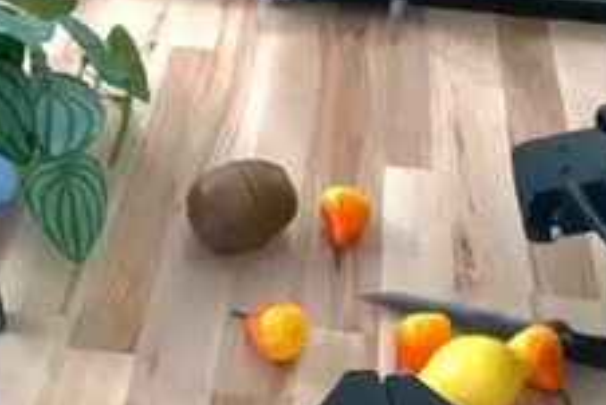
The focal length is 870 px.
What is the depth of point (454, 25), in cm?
70.9
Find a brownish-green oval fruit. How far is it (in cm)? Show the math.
Location: (242, 202)
Edge pixels: (189, 206), (296, 206)
Apparent size = 296 - 189 = 107 px
Real size ≈ 6.3 cm
Depth = focal length · real size / apparent size = 870 · 6.3 / 107 = 51.2 cm
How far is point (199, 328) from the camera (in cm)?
48.8
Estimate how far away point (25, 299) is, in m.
0.495
